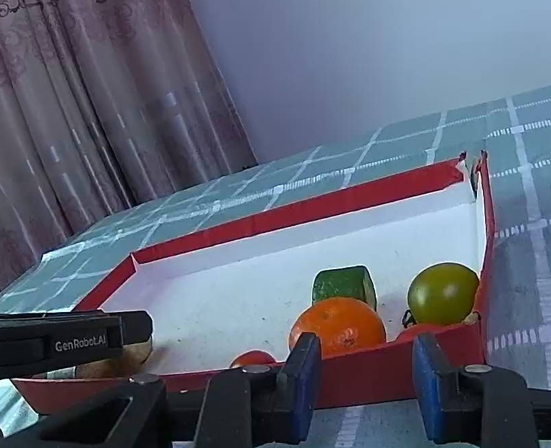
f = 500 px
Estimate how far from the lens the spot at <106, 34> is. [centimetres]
118.2

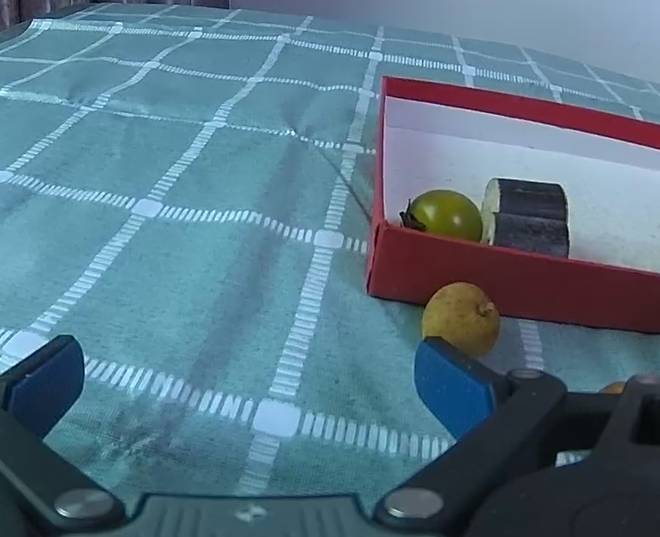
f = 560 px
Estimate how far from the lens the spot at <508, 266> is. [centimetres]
20.3

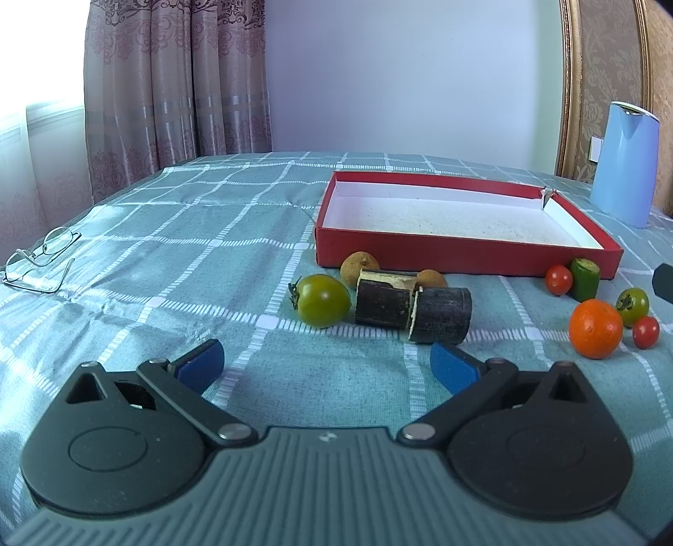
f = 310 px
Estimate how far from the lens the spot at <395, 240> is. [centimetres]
22.9

